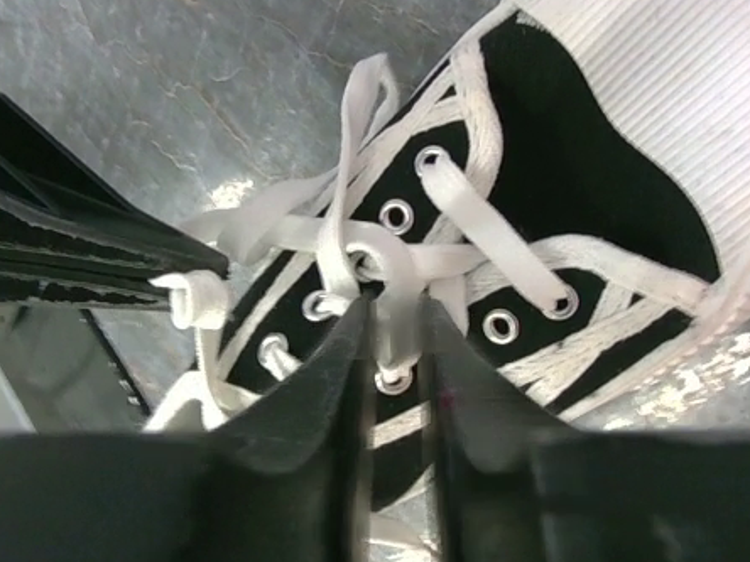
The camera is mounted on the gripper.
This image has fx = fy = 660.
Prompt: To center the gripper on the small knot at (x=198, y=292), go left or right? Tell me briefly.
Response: The small knot at (x=198, y=292)? left.

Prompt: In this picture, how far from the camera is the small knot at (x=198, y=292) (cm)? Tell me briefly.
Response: Close to 14.3 cm.

